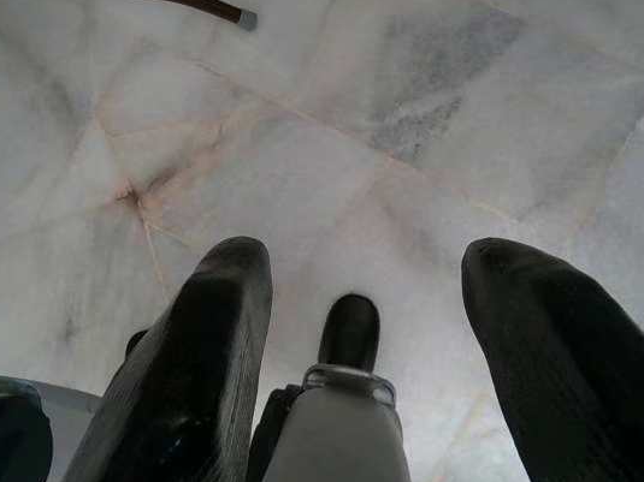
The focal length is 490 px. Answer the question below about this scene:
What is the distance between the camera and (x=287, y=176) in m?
0.677

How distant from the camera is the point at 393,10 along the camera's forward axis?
0.678 meters

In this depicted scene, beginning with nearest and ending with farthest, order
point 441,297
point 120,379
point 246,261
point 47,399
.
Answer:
1. point 120,379
2. point 246,261
3. point 47,399
4. point 441,297

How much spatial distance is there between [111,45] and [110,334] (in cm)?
44.3

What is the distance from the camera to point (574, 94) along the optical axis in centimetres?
64.6

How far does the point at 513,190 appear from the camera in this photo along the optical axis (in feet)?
2.120

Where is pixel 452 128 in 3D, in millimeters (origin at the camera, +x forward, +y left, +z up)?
(659, -175, 153)

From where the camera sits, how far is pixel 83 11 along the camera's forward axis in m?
0.743

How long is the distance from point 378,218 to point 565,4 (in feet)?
1.256

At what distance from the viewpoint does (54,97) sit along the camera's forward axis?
734 millimetres

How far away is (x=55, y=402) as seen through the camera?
364mm

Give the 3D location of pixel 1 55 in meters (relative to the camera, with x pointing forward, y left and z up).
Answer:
(0.769, 0.535, 0.309)

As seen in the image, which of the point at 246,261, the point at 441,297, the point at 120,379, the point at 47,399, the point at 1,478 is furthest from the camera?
the point at 441,297

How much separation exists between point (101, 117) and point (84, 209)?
14.4 cm

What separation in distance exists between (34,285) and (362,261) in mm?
488

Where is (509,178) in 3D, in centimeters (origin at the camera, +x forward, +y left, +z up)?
(64.7, -24.7, 8.2)

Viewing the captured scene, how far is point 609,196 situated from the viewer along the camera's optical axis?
63.5 cm

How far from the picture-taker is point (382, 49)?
26.61 inches

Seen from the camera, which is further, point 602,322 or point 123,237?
point 123,237

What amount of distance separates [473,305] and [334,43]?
65.3 centimetres

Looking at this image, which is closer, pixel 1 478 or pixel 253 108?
pixel 1 478

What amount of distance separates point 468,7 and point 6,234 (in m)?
0.757

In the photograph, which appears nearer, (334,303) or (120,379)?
(120,379)
